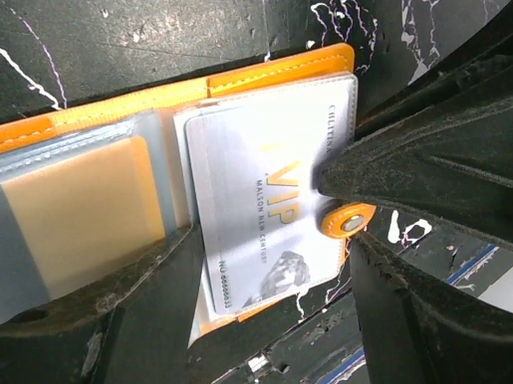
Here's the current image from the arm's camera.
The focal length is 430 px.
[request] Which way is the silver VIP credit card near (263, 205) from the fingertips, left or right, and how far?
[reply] Left: 0.003m
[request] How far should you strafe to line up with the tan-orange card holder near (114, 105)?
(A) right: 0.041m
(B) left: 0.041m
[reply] (B) left: 0.041m
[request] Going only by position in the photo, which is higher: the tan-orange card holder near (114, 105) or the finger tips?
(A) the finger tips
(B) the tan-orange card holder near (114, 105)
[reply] (B) the tan-orange card holder near (114, 105)
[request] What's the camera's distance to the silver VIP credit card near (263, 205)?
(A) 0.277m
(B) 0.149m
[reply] (B) 0.149m
